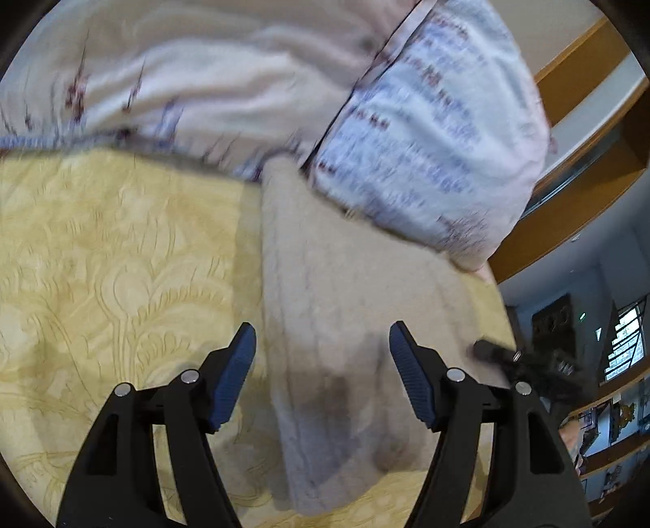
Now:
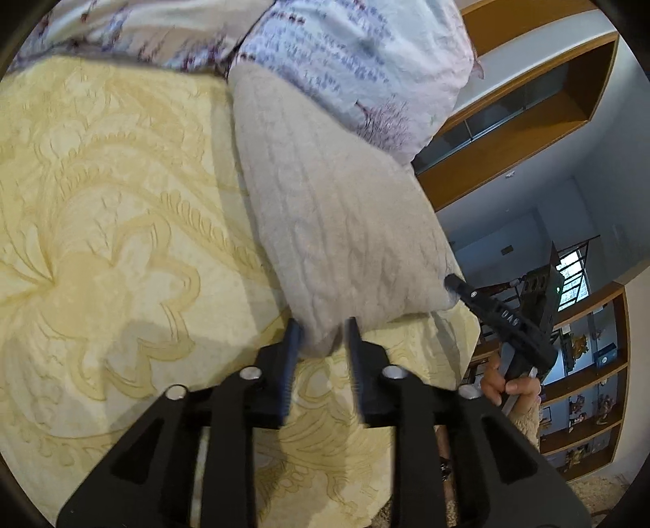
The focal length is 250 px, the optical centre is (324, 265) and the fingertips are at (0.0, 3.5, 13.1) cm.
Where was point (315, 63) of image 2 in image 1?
[400, 179]
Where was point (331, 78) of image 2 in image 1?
[417, 194]
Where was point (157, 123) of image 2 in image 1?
[233, 271]
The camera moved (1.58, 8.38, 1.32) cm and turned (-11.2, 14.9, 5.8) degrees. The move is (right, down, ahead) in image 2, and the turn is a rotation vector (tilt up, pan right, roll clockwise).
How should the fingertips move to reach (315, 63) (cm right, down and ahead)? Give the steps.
Same point in image 1: (400, 179)
Lens distortion: too large to triangulate
Depth by eye ≈ 20.5 cm
Right of the camera ≈ -1.0 cm
Down from the camera ≈ -21.8 cm
From the fingertips = (right, down, depth) - fingertips = (-1.0, -21.8, 20.5) - (0.0, 3.5, 13.1) = (-1.0, -25.3, 7.4) cm
Between the fingers? no
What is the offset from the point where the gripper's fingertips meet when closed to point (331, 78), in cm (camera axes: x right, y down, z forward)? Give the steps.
Same point in image 1: (417, 194)
Lens distortion: too large to triangulate
Depth by eye ≈ 22.7 cm
Right of the camera ≈ 0.9 cm
Down from the camera ≈ -21.4 cm
From the fingertips = (right, down, depth) - fingertips = (0.9, -21.4, 22.7) - (0.0, 3.5, 13.1) = (0.9, -24.9, 9.6) cm
Between the fingers? no
